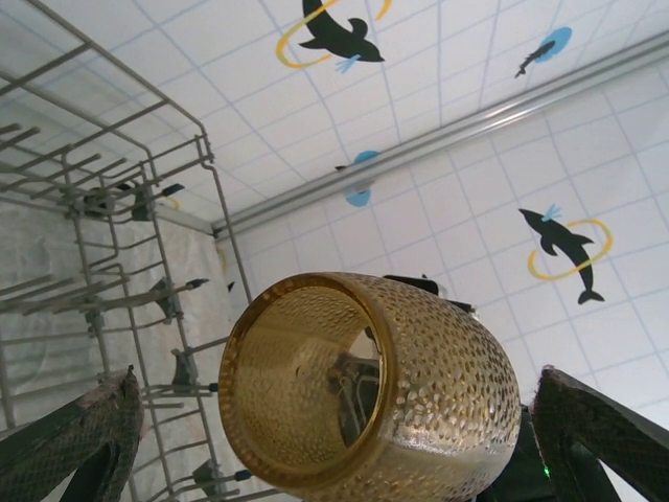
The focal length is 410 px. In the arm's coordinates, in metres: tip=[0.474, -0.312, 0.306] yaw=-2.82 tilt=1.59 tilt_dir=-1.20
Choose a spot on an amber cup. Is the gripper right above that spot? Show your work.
Amber cup: pixel (470, 394)
Where the gripper would land: (251, 422)
Error right in the image ≈ 0.020 m
Error up in the image ≈ 0.007 m
Image right, in the arm's axes = (cos(yaw), sin(yaw)) = (cos(-2.82), sin(-2.82)) = (-0.949, -0.316)
Image up, in the arm's axes = (-sin(yaw), cos(yaw)) = (0.316, -0.949)
Move = error right × image right + error up × image up = 0.020 × (-0.949, -0.316) + 0.007 × (0.316, -0.949) = (-0.017, -0.013) m
Target = tip + move = (0.474, -0.312) + (-0.017, -0.013) = (0.457, -0.325) m
Length of the move = √((-0.017)² + (-0.013)²) = 0.021 m
Lined up (within 0.02 m)? 0.021 ≥ 0.02, so no
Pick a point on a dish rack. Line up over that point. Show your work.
Dish rack: pixel (106, 192)
Where the gripper would land: (251, 422)
Error right in the image ≈ -0.052 m
Error up in the image ≈ 0.353 m
Image right, in the arm's axes = (cos(yaw), sin(yaw)) = (cos(-2.82), sin(-2.82)) = (-0.949, -0.316)
Image up, in the arm's axes = (-sin(yaw), cos(yaw)) = (0.316, -0.949)
Move = error right × image right + error up × image up = -0.052 × (-0.949, -0.316) + 0.353 × (0.316, -0.949) = (0.161, -0.319) m
Target = tip + move = (0.474, -0.312) + (0.161, -0.319) = (0.635, -0.631) m
Length of the move = √(0.161² + (-0.319)²) = 0.357 m
Lined up to begin with (within 0.02 m)? 0.357 ≥ 0.02, so no
